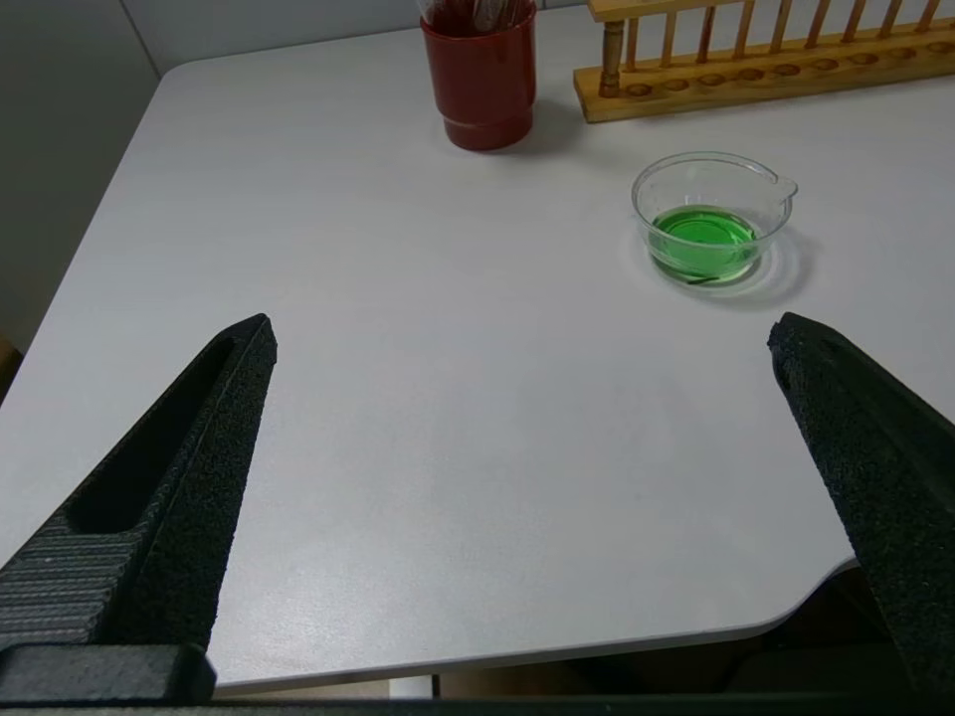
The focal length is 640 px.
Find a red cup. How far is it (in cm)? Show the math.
Location: (485, 63)
Edge pixels: (433, 88), (534, 71)
Size in the image = √((534 - 433)² + (88 - 71)²) = 102 px
Physical size ≈ 7.6 cm
Distance from the camera = focal length · physical size / size in the image = 640 · 7.6 / 102 = 47.7 cm
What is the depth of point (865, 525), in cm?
9.3
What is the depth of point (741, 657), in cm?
26.1
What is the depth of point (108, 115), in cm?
71.9
